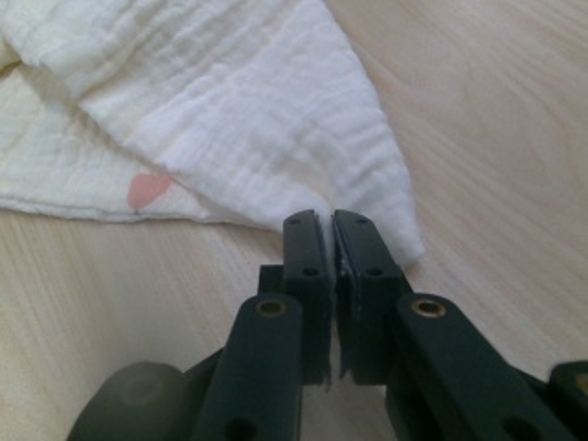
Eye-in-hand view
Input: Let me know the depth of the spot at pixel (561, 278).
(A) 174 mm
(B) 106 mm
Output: (B)
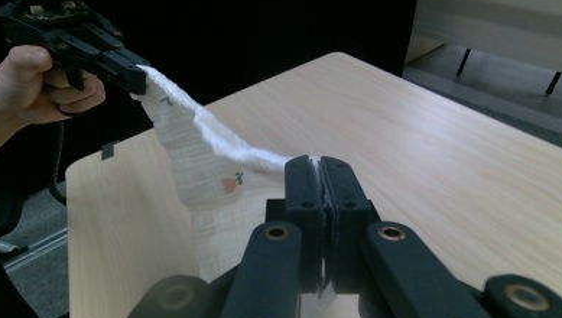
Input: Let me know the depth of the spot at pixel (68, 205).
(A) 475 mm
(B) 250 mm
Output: (A)
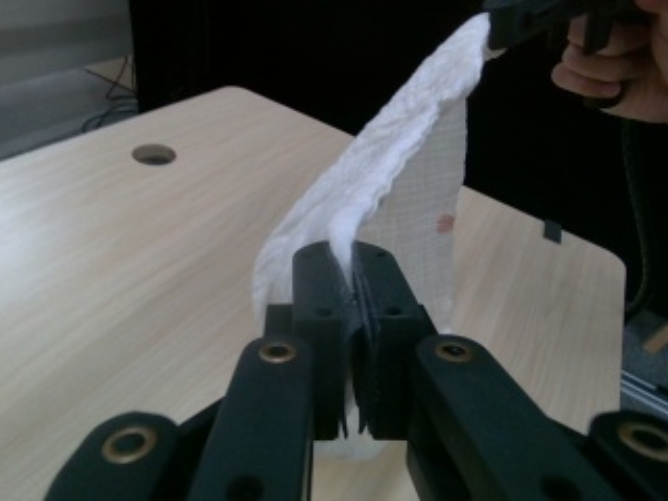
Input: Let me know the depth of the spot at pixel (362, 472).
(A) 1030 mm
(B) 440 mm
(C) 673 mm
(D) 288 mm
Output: (D)
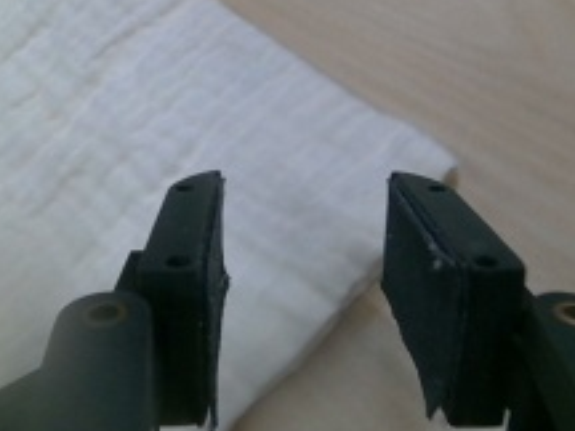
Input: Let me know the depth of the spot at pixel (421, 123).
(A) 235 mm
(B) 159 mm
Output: (B)
